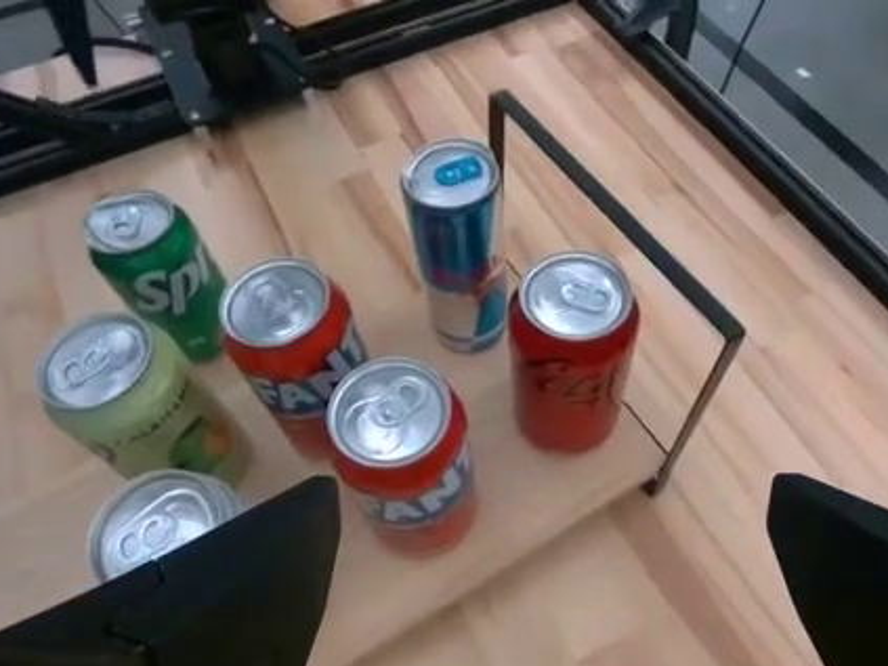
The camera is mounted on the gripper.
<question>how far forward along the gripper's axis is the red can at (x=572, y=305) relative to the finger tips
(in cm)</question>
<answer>22.3</answer>
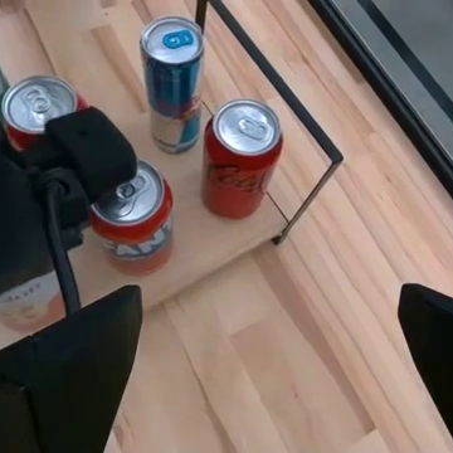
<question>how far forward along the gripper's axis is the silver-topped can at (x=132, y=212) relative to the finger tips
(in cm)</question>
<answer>17.9</answer>
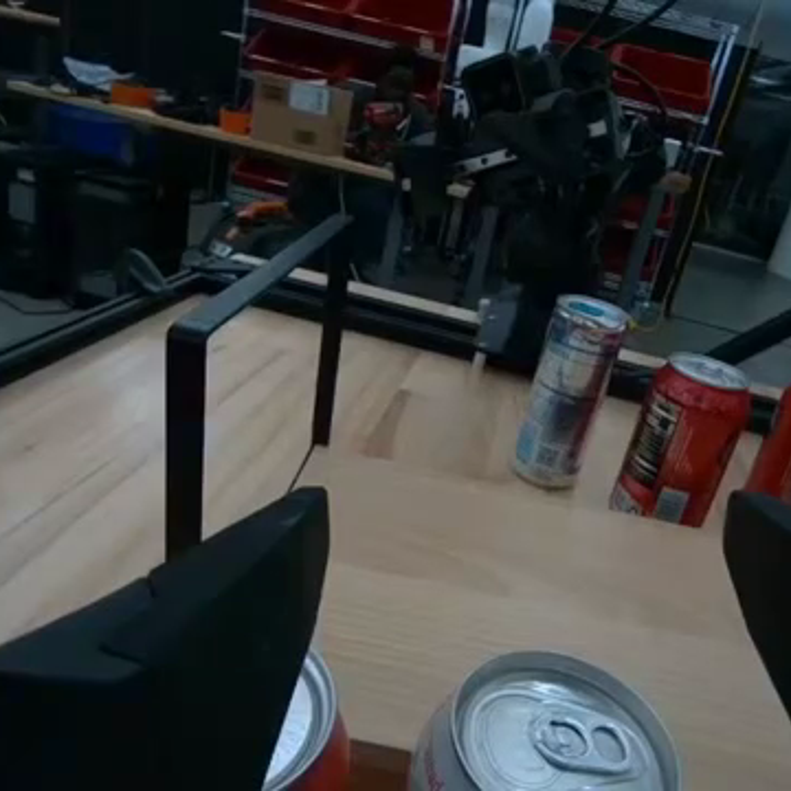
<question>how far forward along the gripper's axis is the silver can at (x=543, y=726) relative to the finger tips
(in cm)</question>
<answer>3.6</answer>
